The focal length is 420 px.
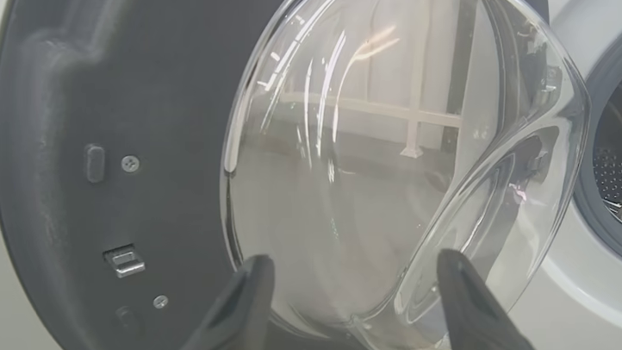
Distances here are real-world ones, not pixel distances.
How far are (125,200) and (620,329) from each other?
56.7 centimetres

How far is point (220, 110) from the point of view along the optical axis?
0.646 ft

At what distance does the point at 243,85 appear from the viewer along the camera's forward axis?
0.201 m

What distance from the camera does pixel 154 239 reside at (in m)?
0.187

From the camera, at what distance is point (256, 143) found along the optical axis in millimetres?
212

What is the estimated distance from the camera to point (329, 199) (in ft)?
0.721

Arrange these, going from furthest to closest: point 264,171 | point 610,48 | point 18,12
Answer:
point 610,48 > point 264,171 > point 18,12

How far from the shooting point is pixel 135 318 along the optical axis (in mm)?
184

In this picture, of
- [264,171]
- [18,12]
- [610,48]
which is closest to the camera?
[18,12]

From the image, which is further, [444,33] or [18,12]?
[444,33]

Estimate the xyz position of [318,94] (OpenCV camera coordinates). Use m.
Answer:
(0.005, -0.041, 0.218)

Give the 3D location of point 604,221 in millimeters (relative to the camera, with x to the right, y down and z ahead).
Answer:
(351, 55, 454)

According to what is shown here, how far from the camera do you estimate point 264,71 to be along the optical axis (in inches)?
8.13

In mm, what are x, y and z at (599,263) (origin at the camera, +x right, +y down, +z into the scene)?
(357, 110, 470)

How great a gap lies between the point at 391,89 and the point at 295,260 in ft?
0.356

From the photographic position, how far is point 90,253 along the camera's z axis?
169mm

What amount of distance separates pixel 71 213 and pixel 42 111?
0.037m

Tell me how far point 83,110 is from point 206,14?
2.43 inches

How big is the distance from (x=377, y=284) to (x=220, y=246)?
3.40 inches

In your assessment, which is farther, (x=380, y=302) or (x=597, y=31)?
(x=597, y=31)

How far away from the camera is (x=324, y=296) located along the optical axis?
0.225 metres

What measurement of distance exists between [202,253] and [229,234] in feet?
0.058

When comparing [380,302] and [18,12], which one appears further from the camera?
[380,302]
